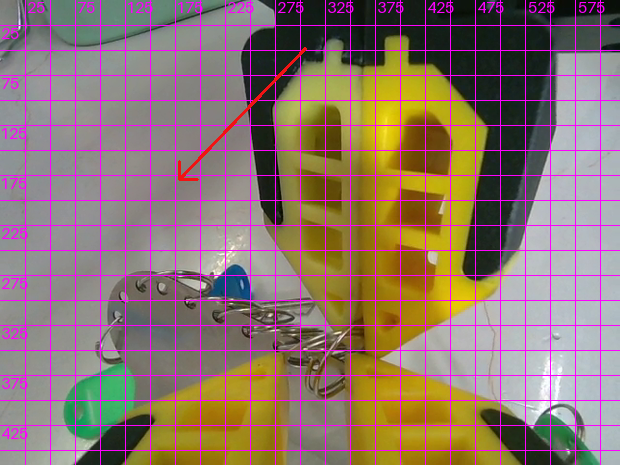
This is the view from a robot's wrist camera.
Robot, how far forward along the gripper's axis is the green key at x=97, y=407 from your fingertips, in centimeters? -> Something like 3.1 centimeters.
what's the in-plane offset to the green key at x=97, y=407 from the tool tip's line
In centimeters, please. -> Adjust 8.3 centimeters to the left and 5.1 centimeters down.
